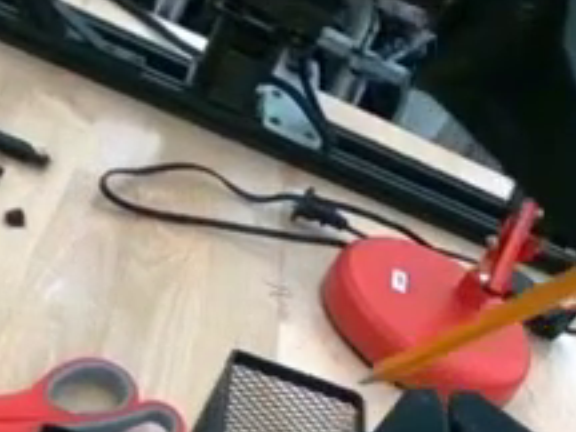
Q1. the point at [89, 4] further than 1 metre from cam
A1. no

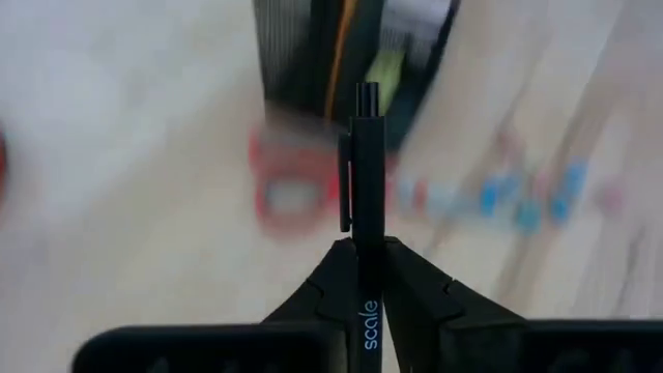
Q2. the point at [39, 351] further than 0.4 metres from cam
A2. no

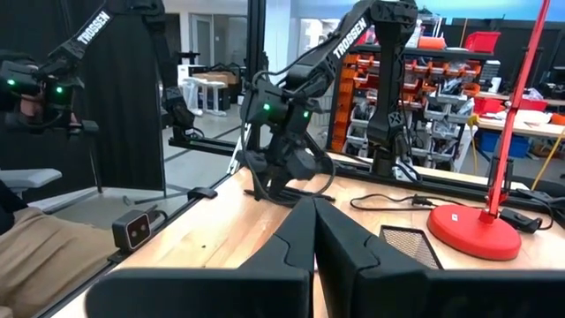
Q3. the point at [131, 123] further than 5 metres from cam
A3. no

